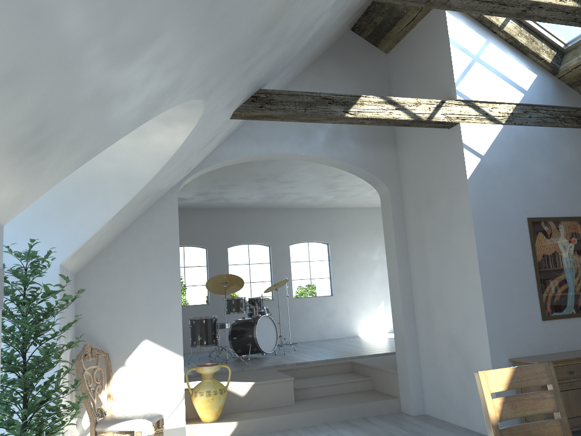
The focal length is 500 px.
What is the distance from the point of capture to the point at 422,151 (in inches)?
229

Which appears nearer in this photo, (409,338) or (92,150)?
(92,150)

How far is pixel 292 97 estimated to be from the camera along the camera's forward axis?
4.65 m

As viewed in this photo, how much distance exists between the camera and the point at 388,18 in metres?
6.00

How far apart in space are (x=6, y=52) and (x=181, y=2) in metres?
0.71

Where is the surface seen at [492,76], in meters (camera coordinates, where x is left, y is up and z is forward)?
(-2.16, 1.52, 5.40)

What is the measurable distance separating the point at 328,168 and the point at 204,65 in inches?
221

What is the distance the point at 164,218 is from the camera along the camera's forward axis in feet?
17.6

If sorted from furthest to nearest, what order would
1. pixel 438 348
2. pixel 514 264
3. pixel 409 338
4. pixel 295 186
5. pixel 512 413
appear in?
pixel 295 186, pixel 409 338, pixel 438 348, pixel 514 264, pixel 512 413

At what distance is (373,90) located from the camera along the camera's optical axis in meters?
6.42

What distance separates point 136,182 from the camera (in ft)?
13.0

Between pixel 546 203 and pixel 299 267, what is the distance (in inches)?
258

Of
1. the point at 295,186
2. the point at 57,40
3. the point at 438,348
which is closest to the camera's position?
the point at 57,40

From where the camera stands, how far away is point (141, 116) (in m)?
2.41

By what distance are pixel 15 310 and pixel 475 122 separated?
4.51m

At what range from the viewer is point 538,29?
5.50 m

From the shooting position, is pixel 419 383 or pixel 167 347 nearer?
pixel 167 347

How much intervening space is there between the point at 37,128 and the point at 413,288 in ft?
16.8

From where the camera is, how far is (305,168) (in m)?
7.95

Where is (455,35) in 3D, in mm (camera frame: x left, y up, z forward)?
(-1756, 1937, 5343)

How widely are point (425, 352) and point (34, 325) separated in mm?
4233

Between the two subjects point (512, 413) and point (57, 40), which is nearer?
point (57, 40)

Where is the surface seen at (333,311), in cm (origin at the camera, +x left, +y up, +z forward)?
(-95, -209, 1120)
